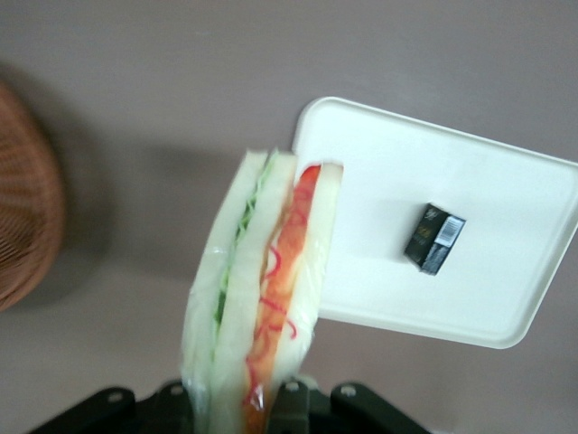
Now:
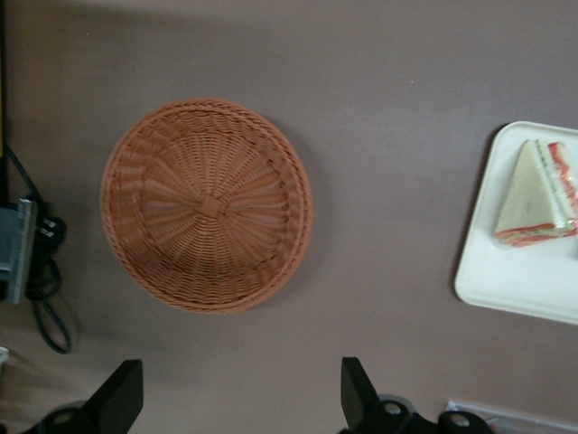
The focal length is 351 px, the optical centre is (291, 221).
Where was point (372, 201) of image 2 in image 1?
[160, 188]
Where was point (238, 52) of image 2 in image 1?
out of view
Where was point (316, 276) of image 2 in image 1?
[99, 276]
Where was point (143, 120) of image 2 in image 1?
out of view
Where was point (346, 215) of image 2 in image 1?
[129, 204]
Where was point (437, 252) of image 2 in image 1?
hidden
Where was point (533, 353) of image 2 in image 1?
[349, 359]
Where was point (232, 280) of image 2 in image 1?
out of view
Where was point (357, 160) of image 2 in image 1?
[137, 136]
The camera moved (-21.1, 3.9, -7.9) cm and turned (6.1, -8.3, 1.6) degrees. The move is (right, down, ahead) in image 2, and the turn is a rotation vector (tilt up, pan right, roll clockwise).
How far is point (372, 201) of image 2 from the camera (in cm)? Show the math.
In image 1: (160, 188)
Lens distortion: small
With the camera's turn undone = (160, 188) rotated by (-6.1, 8.3, -1.6) degrees = (215, 229)
Parallax in x = 215 - 372 = -157 px
Pixels from centre = 215 - 291 = -76 px
Depth = (focal length · move right - pixels from centre · move ahead) / parallax = (351 · (-21.1) - (-76) · (-7.9)) / (-157) = (-7406.1 - 600.4) / (-157) = -8006.5 / (-157) = 51.0 cm
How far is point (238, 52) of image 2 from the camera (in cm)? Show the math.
In image 1: out of view, so can't triangulate
Depth by eye ≈ 48.7 cm
